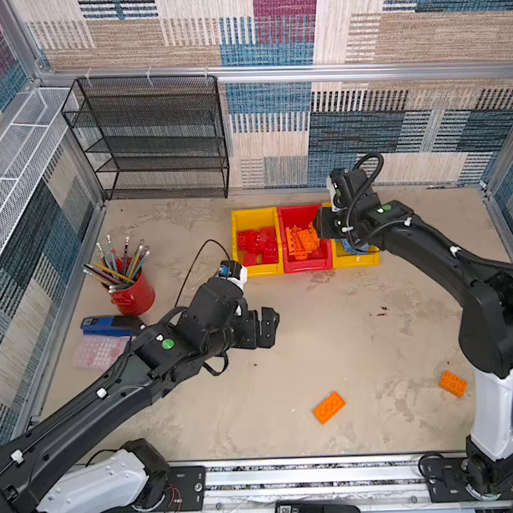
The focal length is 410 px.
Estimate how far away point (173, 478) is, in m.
0.76
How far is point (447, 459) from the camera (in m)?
0.77
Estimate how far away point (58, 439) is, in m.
0.44
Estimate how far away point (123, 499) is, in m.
0.61
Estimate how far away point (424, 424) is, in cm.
82.1
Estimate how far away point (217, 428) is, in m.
0.82
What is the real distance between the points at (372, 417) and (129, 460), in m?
0.46
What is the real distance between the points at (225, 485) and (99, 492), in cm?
28.2
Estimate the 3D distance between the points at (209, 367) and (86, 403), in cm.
19.7
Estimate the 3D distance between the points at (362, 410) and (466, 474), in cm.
20.9
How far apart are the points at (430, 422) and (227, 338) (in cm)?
47.6
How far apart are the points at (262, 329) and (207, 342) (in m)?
0.13
